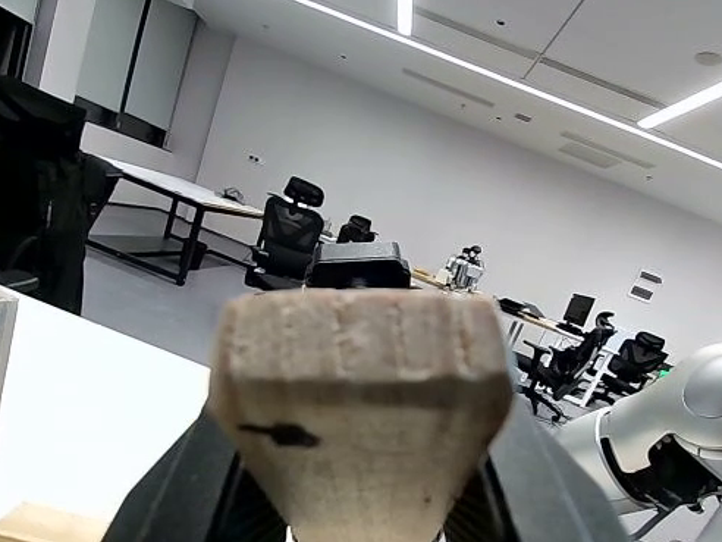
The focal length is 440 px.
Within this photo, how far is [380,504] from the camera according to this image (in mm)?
64

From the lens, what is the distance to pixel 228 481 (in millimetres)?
58

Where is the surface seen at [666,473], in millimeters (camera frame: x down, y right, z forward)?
(143, 216, 304)

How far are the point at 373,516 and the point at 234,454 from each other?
2.5 cm

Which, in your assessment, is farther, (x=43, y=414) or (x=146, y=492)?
(x=43, y=414)

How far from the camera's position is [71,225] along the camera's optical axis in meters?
1.303

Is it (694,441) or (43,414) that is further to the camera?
(43,414)

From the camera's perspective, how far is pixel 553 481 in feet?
0.192

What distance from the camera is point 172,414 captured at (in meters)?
0.531

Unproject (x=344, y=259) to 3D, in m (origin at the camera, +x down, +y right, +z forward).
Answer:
(-0.004, -0.007, 0.175)

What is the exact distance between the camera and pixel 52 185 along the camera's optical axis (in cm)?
129.0

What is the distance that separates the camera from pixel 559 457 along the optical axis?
0.207ft

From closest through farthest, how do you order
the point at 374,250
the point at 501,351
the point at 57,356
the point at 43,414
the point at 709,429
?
the point at 501,351
the point at 374,250
the point at 709,429
the point at 43,414
the point at 57,356

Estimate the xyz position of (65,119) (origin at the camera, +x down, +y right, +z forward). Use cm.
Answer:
(-43.3, -86.1, 135.0)

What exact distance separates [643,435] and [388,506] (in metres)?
0.330

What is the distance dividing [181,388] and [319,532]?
59.3 cm

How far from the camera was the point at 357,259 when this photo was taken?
0.173m

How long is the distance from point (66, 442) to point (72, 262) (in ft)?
3.519

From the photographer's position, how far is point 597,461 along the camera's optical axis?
1.118 ft

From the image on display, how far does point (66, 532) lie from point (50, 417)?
178mm

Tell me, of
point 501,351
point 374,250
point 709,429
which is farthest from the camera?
point 709,429

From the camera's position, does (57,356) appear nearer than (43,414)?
No

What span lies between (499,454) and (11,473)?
17.91 inches
